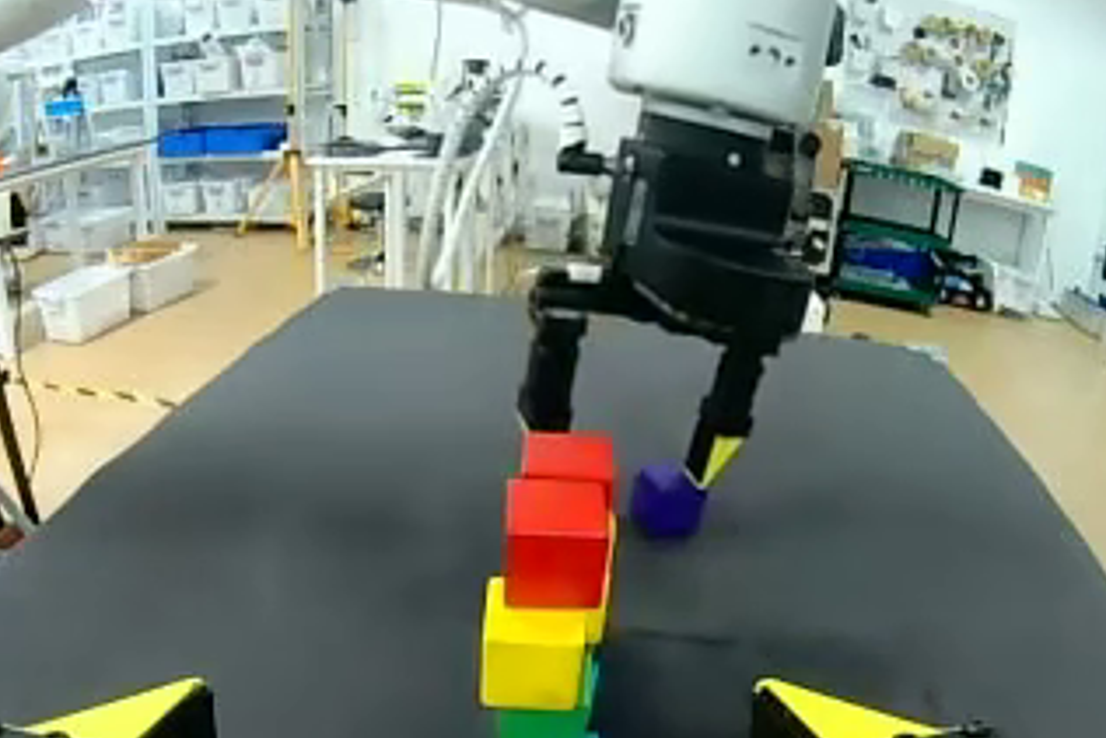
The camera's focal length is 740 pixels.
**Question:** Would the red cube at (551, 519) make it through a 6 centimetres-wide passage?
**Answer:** Yes.

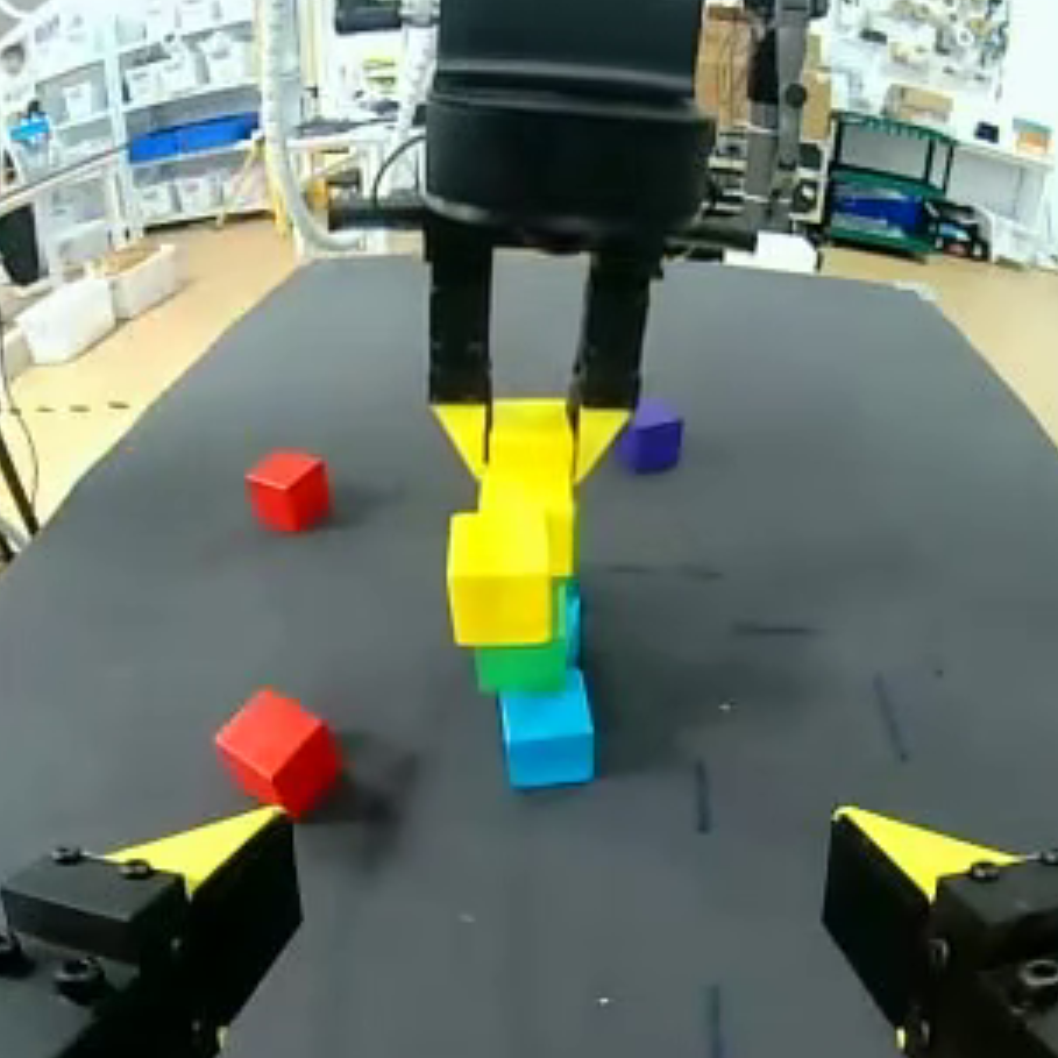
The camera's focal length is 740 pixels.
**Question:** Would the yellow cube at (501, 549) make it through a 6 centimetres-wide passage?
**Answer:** Yes.

